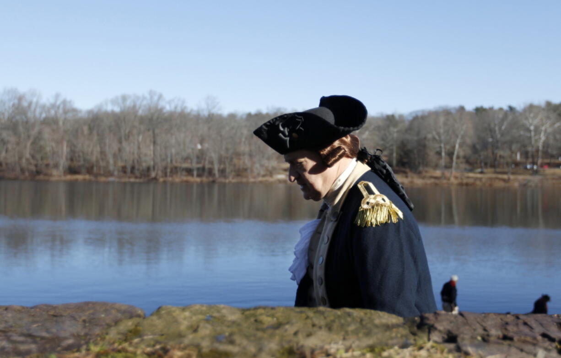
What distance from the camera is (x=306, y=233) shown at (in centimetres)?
312

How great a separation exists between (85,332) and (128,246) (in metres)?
26.2

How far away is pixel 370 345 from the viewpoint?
137 centimetres

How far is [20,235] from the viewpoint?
1145 inches

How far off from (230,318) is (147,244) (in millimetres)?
26773

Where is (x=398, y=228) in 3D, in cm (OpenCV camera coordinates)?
(48, 20, 248)

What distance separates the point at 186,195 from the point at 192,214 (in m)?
18.1

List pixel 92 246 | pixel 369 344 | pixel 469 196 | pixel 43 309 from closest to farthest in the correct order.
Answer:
pixel 369 344, pixel 43 309, pixel 92 246, pixel 469 196

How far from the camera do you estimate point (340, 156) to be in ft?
9.09

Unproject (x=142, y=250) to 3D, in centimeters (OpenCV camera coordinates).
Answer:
(-586, 304, 2584)

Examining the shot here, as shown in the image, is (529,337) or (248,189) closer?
(529,337)

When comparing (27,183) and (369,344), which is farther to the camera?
(27,183)

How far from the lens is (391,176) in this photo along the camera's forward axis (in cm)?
294

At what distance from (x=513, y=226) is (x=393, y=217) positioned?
37.8m

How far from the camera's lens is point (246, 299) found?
17.1m

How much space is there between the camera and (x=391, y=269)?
2.42 metres

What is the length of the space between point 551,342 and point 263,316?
684 mm

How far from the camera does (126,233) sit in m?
30.9

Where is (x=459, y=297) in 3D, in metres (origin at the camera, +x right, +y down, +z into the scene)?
(5.33, 3.55, 18.08)

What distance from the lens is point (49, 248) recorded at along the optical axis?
1005 inches

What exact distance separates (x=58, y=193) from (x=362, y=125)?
58810mm

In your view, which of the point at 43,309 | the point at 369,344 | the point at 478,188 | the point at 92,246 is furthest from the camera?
the point at 478,188

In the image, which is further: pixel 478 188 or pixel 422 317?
pixel 478 188
